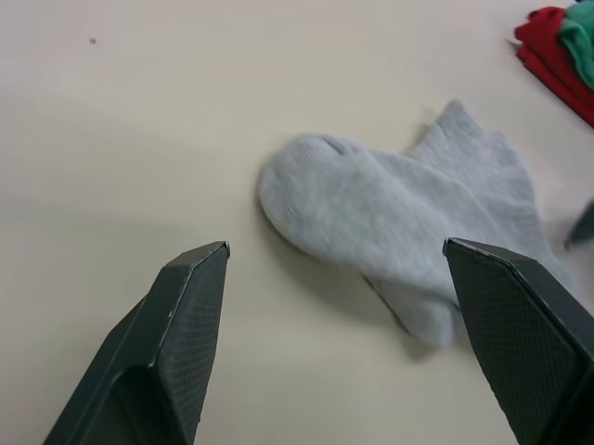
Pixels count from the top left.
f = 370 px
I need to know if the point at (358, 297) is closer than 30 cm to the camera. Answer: Yes.
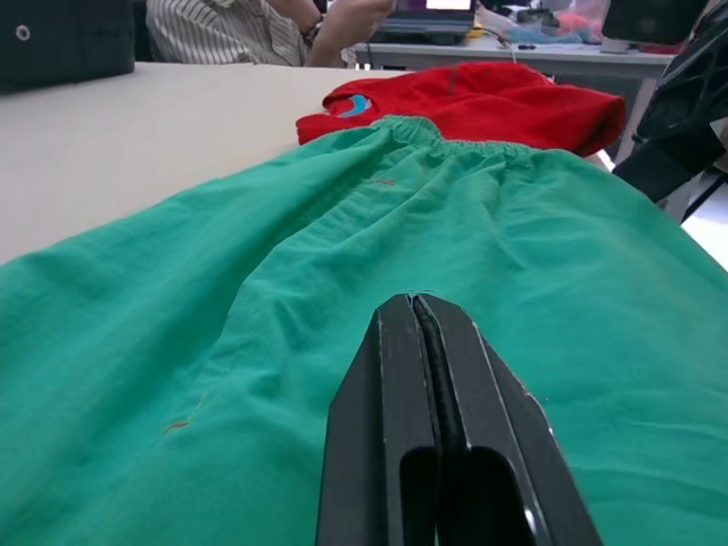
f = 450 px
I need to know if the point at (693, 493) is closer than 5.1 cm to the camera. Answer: No.
